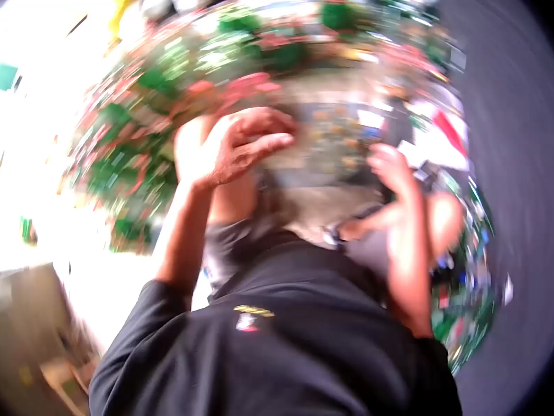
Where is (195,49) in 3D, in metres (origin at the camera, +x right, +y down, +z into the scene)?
(-0.354, -0.706, 0.706)

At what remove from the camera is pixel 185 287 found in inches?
12.96

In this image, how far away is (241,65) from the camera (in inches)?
27.53

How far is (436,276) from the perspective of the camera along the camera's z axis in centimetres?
71.5

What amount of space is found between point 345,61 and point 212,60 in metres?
0.658

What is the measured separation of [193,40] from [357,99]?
0.823 m

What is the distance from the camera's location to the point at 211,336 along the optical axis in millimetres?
176

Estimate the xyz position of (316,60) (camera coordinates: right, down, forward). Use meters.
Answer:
(0.211, -0.734, 0.873)

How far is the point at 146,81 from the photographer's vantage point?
2.069 feet

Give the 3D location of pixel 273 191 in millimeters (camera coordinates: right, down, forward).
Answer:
(-16, -68, 858)

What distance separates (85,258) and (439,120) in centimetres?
177.4

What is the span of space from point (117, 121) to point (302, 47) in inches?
35.13

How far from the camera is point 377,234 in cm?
48.2

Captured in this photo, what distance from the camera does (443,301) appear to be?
66.6 centimetres

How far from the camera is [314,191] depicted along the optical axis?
85.7 cm

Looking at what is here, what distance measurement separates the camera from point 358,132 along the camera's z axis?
674 mm

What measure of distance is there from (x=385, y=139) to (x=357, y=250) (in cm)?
57.7

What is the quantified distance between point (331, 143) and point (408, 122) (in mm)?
460
